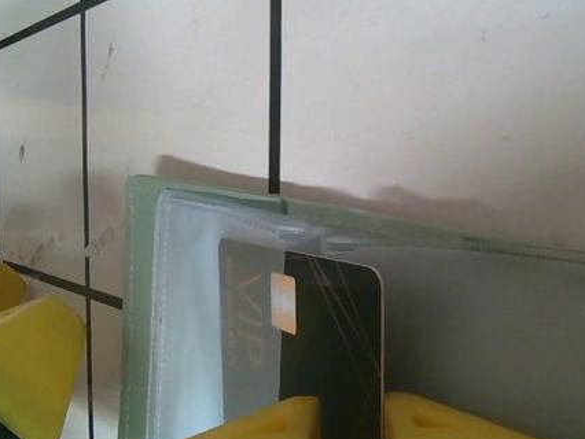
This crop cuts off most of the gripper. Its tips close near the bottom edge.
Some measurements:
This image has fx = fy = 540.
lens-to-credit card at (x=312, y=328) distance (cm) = 10.7
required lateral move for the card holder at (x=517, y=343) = right
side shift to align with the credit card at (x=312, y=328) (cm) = 0.7 to the left
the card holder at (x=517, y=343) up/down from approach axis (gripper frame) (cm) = 1.8 up
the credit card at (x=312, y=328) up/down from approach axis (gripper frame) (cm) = 0.6 up
